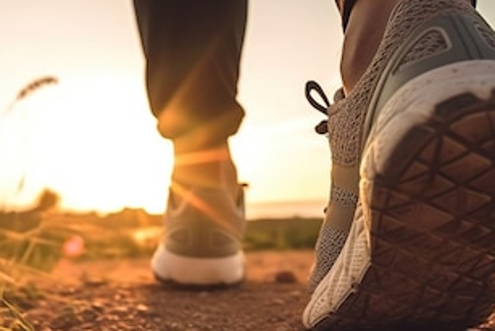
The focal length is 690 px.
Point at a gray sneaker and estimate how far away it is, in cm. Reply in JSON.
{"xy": [432, 175], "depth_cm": 40.8}
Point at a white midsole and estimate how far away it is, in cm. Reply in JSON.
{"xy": [386, 144], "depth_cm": 41.7}
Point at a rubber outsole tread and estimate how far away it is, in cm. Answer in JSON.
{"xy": [455, 212], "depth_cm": 42.2}
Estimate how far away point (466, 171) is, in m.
0.406
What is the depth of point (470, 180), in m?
0.410
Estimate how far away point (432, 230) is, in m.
0.431
